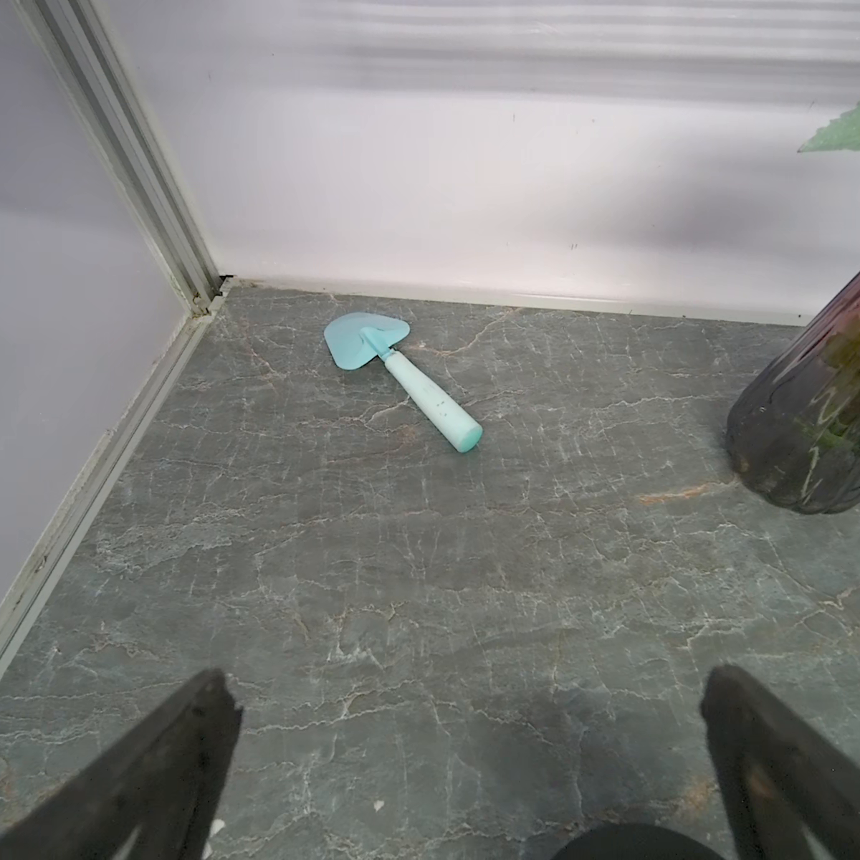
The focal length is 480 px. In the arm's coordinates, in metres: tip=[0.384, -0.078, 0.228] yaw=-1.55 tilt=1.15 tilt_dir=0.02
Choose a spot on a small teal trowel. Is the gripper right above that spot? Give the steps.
Small teal trowel: pixel (363, 335)
Where the gripper would land: (459, 791)
Gap right in the image ~ -0.084 m
Gap up in the image ~ 0.305 m
Image right, in the arm's axes = (cos(yaw), sin(yaw)) = (cos(-1.55), sin(-1.55)) = (0.021, -1.000)
Image up, in the arm's axes = (-sin(yaw), cos(yaw)) = (1.000, 0.021)
Move = gap right * image right + gap up * image up = -0.084 * (0.021, -1.000) + 0.305 * (1.000, 0.021) = (0.303, 0.090) m
Target = tip + move = (0.384, -0.078) + (0.303, 0.090) = (0.687, 0.012) m
Length of the move = sqrt(0.303**2 + 0.090**2) = 0.316 m
Lined up (within 0.02 m)? 0.316 >= 0.02, so no
